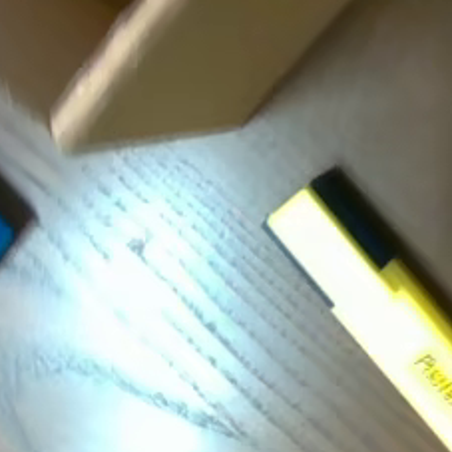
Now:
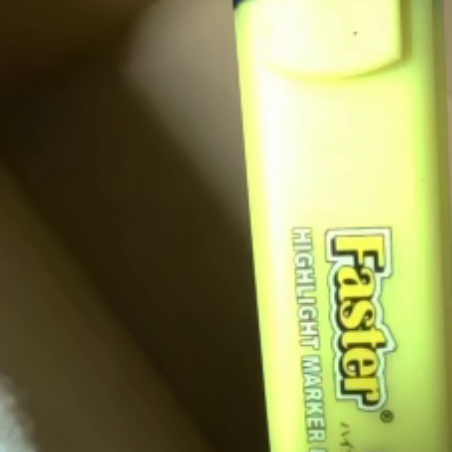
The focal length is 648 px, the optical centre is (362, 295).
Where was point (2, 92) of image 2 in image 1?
out of view
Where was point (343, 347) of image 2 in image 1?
moved
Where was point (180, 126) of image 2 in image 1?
out of view
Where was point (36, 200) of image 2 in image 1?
out of view
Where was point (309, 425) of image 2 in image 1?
moved
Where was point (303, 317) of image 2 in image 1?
moved
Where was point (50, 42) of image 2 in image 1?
out of view
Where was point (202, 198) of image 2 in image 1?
out of view
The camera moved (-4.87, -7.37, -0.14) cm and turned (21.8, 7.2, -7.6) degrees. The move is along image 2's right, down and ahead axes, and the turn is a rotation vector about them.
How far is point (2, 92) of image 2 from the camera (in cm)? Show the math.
Match in image 1: out of view, so can't triangulate
Estimated depth ≈ 20.1 cm
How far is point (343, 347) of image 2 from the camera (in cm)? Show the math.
Match in image 1: it moved, so can't triangulate
Estimated depth ≈ 7.8 cm
